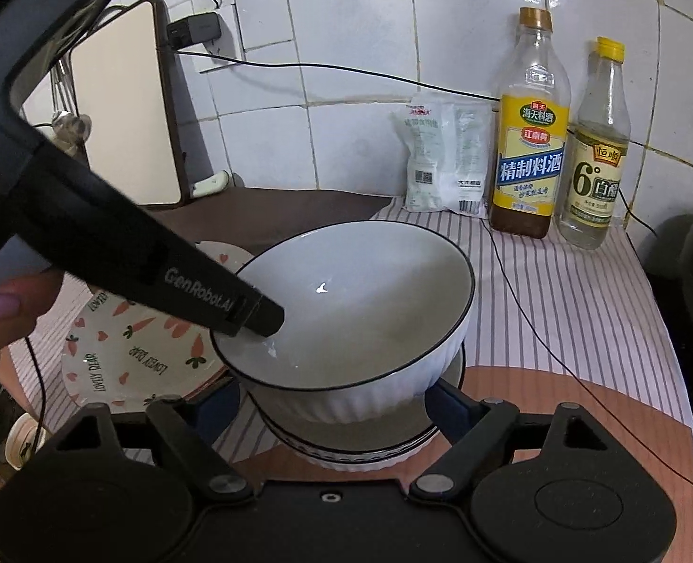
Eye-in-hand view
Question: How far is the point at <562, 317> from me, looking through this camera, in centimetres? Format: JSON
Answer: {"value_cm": 26.2}

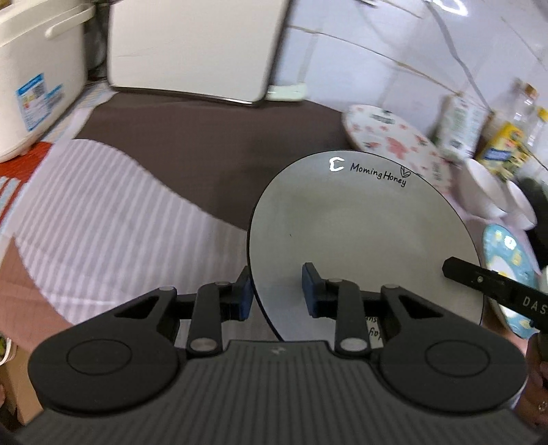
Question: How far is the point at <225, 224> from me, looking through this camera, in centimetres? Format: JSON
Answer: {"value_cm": 23.6}

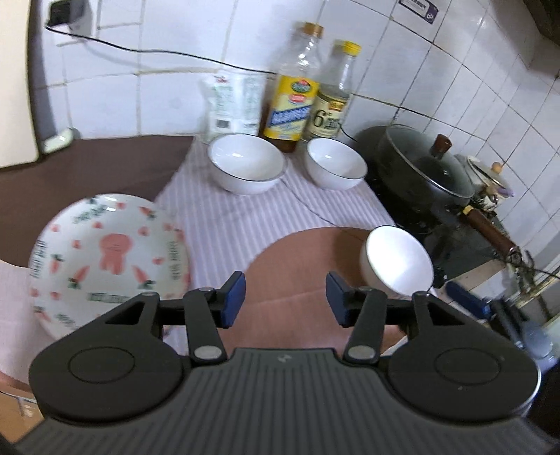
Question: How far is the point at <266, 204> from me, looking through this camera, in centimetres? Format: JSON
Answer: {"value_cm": 42.3}

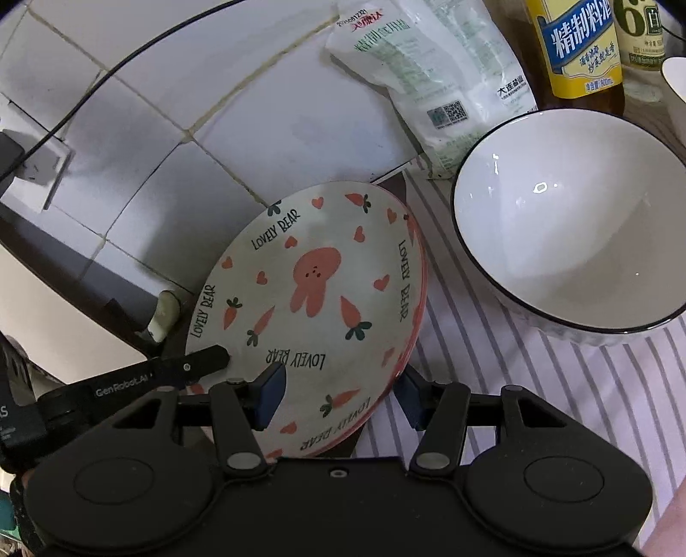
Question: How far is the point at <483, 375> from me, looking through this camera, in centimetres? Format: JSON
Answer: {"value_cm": 14.2}

